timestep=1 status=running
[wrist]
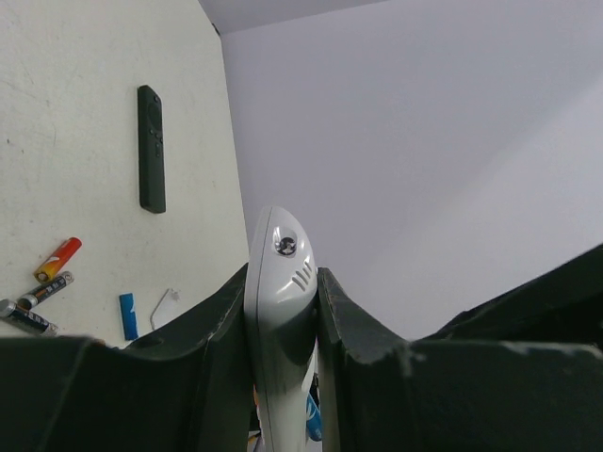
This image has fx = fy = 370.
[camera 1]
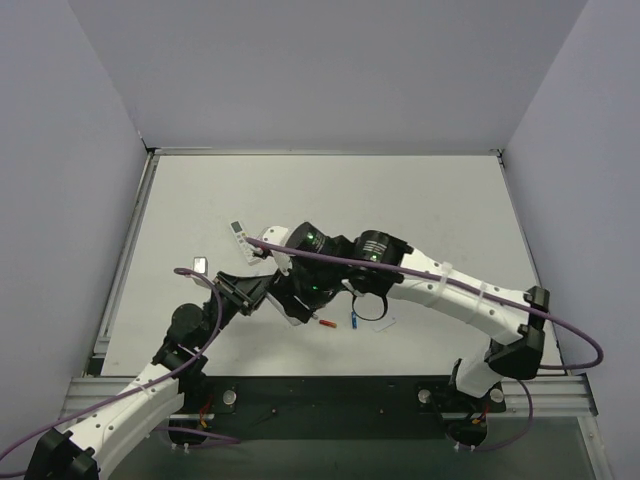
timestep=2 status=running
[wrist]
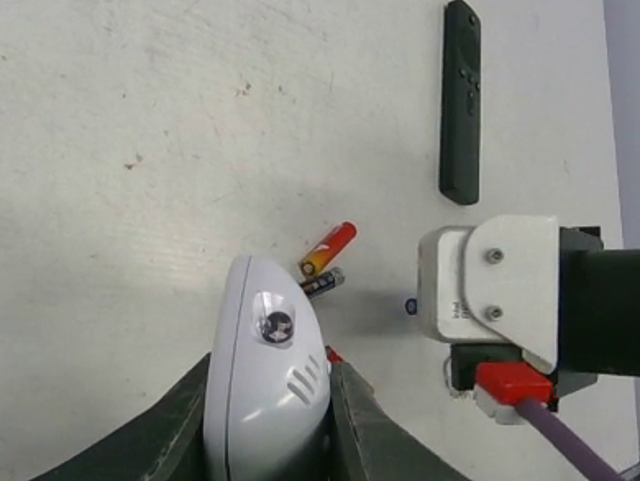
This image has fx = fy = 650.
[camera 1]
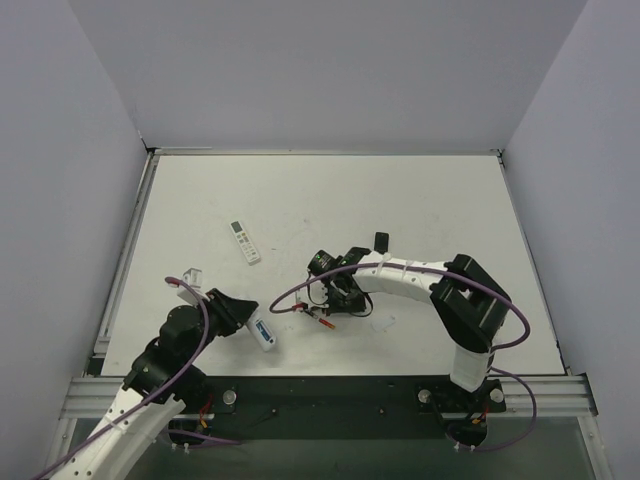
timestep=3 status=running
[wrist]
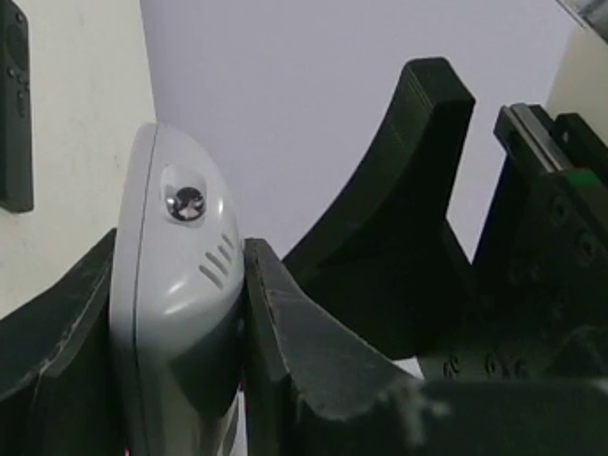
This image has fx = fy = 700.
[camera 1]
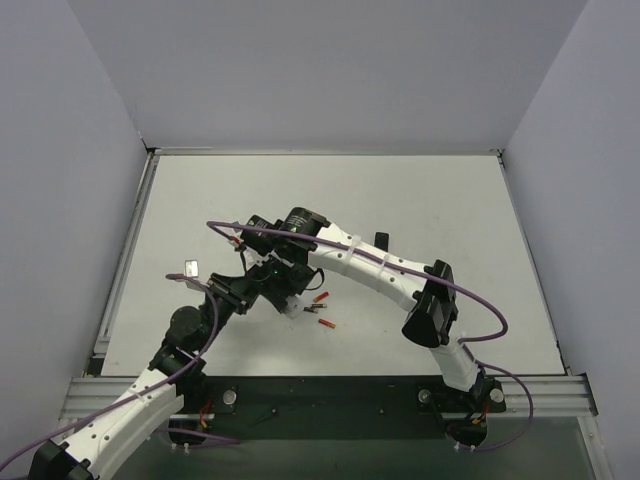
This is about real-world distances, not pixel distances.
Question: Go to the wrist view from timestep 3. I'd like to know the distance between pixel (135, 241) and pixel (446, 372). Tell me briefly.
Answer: I'd say 12.6 cm.

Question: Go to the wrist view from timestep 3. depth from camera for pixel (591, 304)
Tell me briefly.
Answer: The depth is 14.0 cm.

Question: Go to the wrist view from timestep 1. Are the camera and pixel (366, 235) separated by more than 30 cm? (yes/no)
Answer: yes

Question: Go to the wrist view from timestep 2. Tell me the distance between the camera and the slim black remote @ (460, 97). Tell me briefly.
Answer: Around 46.8 cm.

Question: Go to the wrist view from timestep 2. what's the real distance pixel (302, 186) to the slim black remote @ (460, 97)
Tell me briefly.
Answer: They're about 18.3 cm apart.

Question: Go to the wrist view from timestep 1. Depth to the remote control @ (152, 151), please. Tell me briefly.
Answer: Approximately 41.7 cm.

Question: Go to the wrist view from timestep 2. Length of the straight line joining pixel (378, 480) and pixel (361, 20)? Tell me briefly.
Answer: 36.4 cm or so.

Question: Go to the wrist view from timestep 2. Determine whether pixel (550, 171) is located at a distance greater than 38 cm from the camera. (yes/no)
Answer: yes

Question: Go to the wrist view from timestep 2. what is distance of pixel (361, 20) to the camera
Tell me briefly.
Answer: 40.3 cm or so.

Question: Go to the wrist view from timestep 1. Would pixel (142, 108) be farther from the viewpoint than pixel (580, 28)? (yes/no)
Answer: no

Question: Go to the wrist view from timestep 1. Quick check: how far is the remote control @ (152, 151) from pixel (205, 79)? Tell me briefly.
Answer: It's about 35.0 cm.

